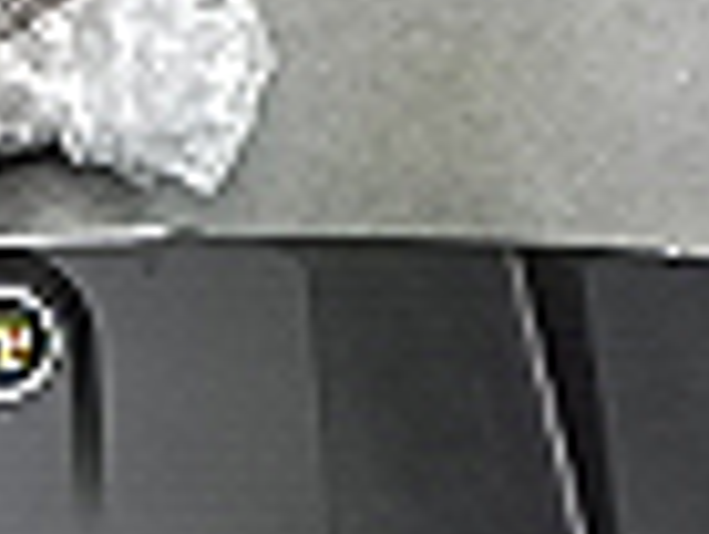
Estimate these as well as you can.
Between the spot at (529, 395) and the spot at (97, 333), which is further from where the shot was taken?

The spot at (529, 395)

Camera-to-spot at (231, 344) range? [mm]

494 millimetres

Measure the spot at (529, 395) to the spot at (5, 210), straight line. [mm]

416 millimetres

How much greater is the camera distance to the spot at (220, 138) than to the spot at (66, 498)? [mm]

248 millimetres

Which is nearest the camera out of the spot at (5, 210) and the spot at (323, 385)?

The spot at (323, 385)

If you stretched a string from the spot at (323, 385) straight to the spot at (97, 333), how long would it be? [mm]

155 millimetres

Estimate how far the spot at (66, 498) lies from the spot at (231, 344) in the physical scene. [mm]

120 millimetres

